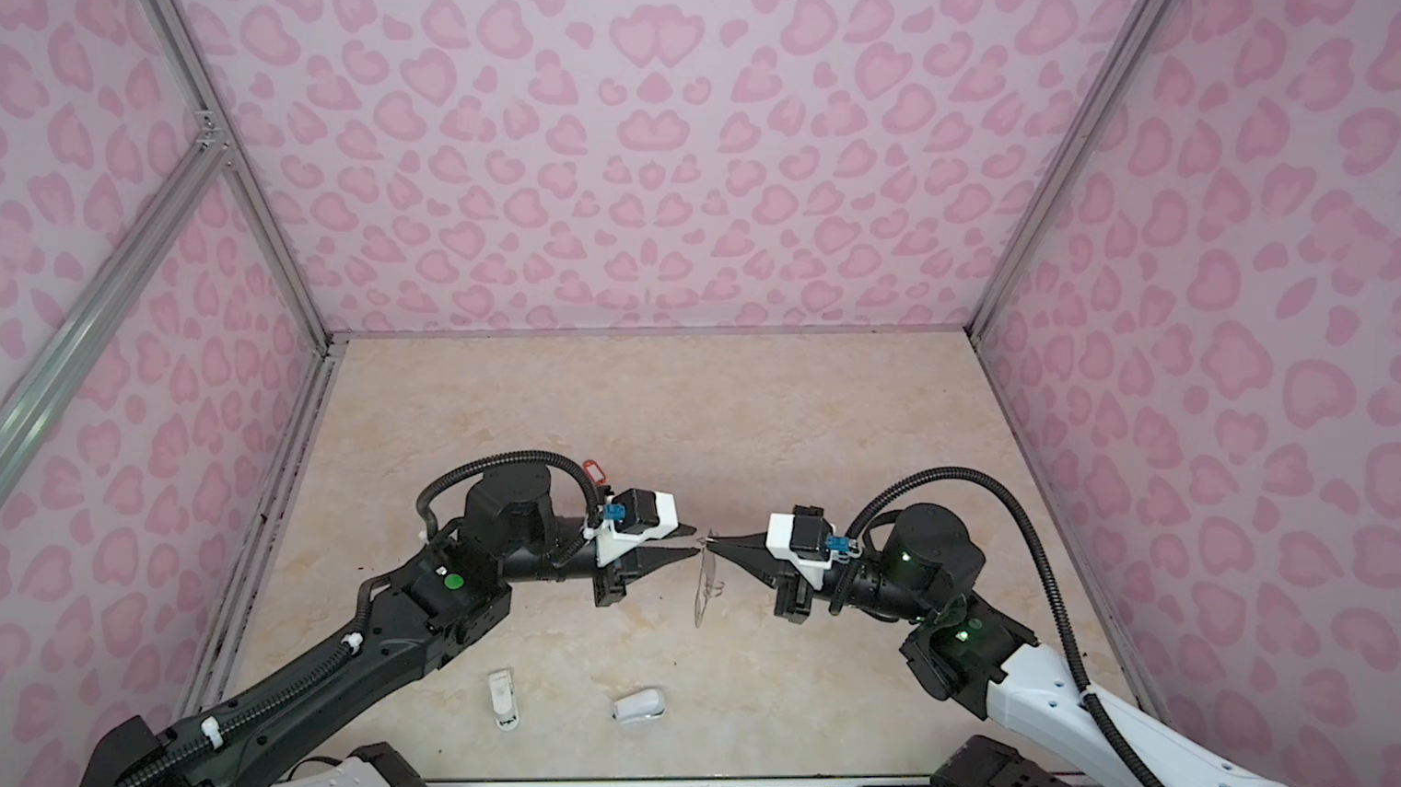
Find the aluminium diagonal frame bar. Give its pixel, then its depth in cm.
(24, 395), 63.7 cm
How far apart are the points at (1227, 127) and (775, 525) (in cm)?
70.4
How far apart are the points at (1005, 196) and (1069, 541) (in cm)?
52.7
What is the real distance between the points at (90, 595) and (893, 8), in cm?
115.5
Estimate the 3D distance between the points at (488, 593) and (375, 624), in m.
0.090
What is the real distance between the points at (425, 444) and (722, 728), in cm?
59.3
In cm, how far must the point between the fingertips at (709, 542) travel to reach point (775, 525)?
11.2
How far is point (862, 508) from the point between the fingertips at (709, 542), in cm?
16.9
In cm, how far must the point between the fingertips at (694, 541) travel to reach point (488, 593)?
21.2
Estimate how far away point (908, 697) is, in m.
0.844
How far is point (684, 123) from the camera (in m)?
0.972
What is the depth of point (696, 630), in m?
0.887
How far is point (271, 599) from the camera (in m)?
0.940
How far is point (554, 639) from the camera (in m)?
0.887
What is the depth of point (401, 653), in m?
0.511
